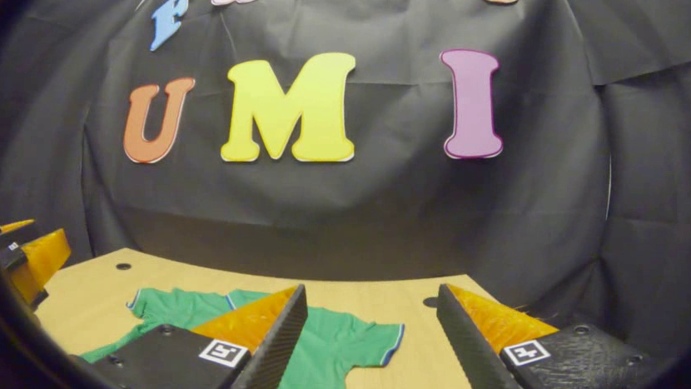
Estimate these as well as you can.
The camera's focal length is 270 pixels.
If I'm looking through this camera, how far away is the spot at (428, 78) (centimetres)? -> Around 56.8 cm.
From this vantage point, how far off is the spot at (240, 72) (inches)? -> I'd estimate 23.7 in.
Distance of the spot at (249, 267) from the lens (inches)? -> The spot at (249, 267) sits about 26.2 in away.
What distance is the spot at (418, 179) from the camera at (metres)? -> The spot at (418, 179) sits about 0.600 m away.
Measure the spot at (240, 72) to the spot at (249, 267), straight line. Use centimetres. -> ~57.3 cm
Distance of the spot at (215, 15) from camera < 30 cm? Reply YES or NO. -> NO.
